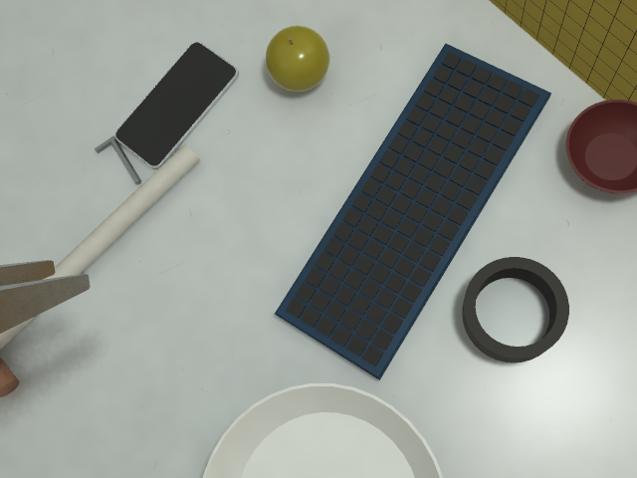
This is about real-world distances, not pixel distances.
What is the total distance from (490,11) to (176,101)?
0.378m

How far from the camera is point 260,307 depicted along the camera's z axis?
2.575 feet

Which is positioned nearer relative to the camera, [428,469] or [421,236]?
[428,469]

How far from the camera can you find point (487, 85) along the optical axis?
79.2 cm

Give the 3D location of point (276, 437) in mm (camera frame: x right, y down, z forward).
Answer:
(-43, 204, 743)

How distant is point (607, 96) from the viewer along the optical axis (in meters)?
1.032

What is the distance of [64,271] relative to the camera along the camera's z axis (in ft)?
2.643

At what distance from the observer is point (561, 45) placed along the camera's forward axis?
3.393 ft

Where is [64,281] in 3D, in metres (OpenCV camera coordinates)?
(-0.175, 0.029, 0.498)

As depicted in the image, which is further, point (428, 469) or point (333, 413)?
point (333, 413)

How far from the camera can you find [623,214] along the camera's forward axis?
0.748m

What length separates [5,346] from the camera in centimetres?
82.1

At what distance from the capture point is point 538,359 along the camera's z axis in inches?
28.55

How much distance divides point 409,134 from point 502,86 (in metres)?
0.113

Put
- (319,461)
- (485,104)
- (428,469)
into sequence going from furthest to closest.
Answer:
1. (485,104)
2. (319,461)
3. (428,469)

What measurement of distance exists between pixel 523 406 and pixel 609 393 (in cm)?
8.4

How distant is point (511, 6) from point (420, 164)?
1.413ft
